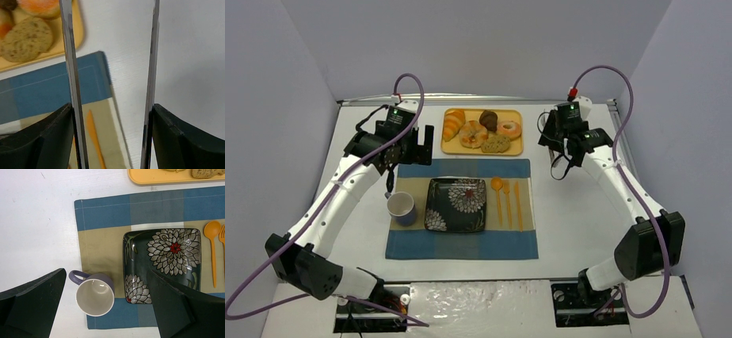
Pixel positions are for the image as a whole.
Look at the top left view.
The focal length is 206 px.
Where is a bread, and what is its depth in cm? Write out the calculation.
Location: (28, 40)
Edge pixels: (15, 24), (36, 58)
Size in the image = √((36 - 15)² + (58 - 24)²) = 40 px
True size ≈ 6.5 cm
Distance from the camera = focal length × true size / size in the image = 206 × 6.5 / 40 = 33.5 cm
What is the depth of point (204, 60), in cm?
31.9
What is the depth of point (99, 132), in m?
0.350
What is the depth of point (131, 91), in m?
0.342
